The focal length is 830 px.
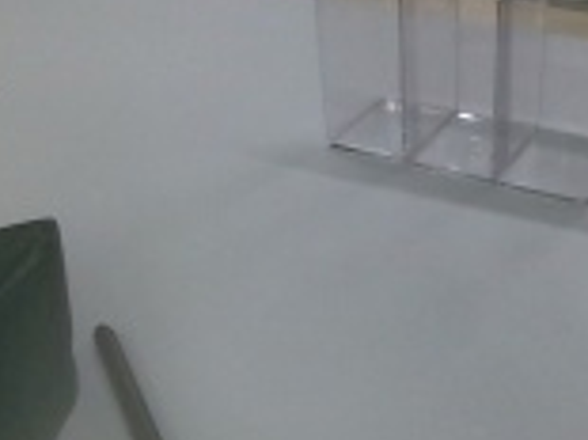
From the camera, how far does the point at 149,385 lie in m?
0.261

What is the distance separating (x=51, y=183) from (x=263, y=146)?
0.307 feet

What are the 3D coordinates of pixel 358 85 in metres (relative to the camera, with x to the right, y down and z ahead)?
(0.028, -0.058, 0.350)

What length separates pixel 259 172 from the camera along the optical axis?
0.364 m

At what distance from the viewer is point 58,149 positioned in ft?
1.306

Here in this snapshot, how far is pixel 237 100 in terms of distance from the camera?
16.86 inches

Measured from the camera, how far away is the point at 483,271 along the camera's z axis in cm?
29.1

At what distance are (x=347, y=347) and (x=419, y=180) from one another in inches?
4.12

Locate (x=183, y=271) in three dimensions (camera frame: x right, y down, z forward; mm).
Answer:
(-39, 18, 309)

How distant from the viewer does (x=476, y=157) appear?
1.105 feet

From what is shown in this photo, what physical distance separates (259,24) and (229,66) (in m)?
0.065

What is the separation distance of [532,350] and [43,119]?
10.95 inches

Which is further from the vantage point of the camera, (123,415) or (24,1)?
(24,1)

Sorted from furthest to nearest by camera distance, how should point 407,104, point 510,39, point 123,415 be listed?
point 407,104 → point 510,39 → point 123,415

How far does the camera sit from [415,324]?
0.271m

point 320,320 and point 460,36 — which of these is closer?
point 320,320

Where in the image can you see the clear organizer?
(476,51)

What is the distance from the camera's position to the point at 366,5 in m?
0.327
